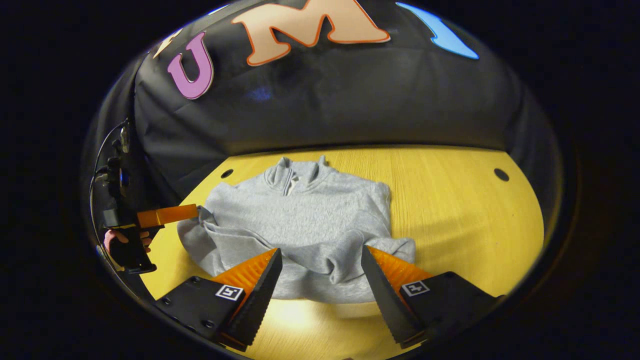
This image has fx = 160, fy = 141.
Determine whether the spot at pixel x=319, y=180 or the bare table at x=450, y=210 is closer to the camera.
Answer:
bare table at x=450, y=210
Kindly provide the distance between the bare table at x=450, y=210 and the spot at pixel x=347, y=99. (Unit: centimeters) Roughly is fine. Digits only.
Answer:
34
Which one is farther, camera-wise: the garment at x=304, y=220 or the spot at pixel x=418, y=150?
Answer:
spot at pixel x=418, y=150
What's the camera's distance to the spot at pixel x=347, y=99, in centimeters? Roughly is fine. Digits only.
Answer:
33
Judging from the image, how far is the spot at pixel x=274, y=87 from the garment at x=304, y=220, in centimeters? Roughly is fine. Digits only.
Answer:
38
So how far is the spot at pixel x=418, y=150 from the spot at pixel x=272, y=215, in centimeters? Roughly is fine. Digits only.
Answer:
38
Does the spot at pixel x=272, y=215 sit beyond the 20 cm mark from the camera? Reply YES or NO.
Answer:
YES
